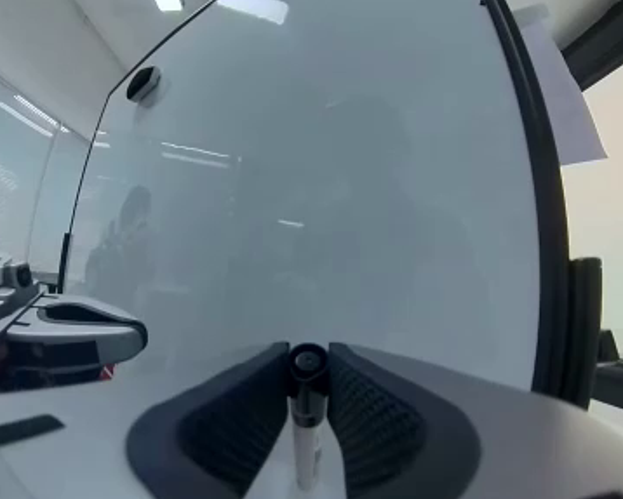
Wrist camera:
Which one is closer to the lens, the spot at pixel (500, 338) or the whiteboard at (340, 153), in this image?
the spot at pixel (500, 338)

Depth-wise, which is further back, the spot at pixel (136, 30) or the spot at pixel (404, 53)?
the spot at pixel (136, 30)

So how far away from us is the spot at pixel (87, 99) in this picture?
234.7 cm

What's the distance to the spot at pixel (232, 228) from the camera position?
29.6 cm

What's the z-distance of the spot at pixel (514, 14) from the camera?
15.0 cm

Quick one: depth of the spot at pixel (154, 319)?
36.9 cm

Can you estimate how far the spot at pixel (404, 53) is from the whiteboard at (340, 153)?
12.3 cm

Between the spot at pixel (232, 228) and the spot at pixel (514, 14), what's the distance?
37.5 cm

